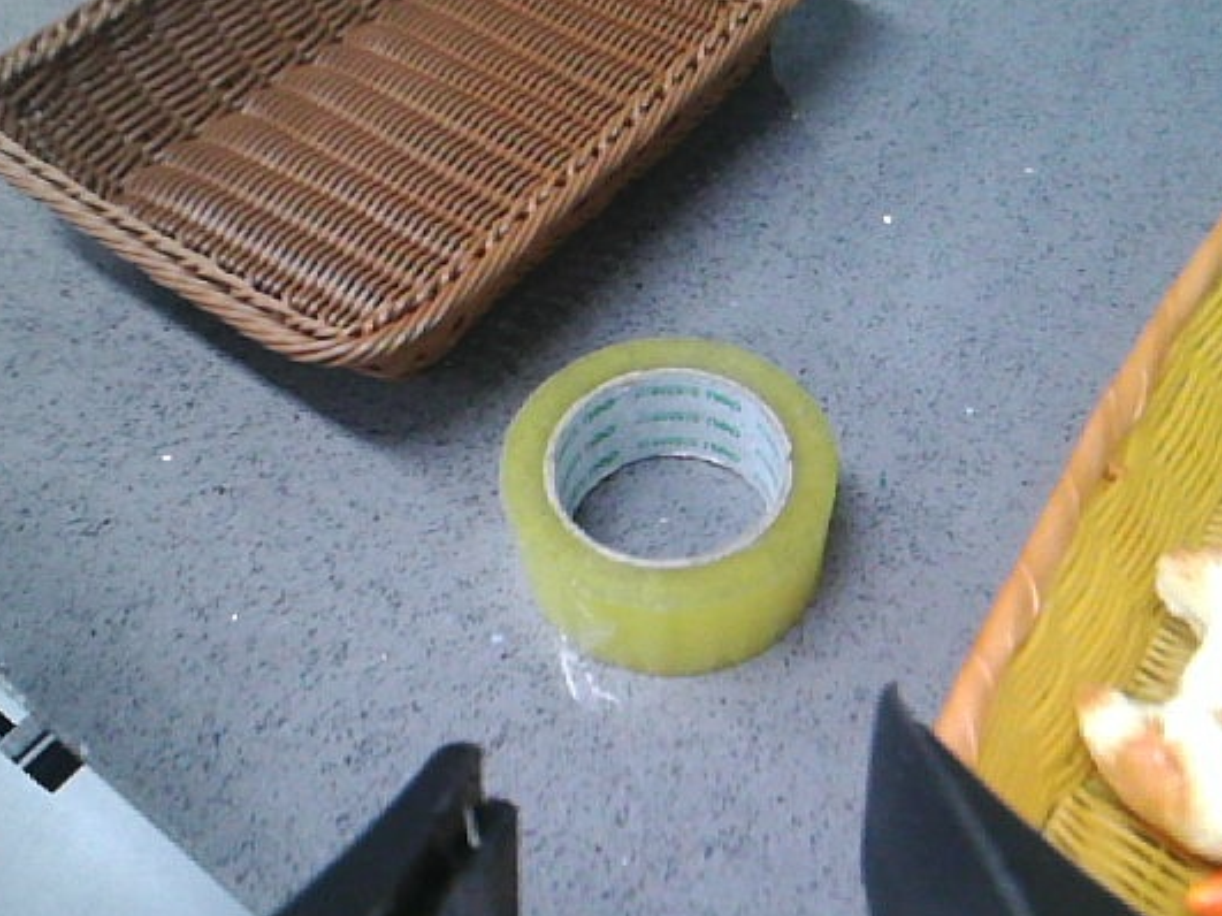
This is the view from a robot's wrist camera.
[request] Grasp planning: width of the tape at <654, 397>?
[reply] Something like 4 inches.
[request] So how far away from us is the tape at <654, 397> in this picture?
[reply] Its depth is about 16 inches.
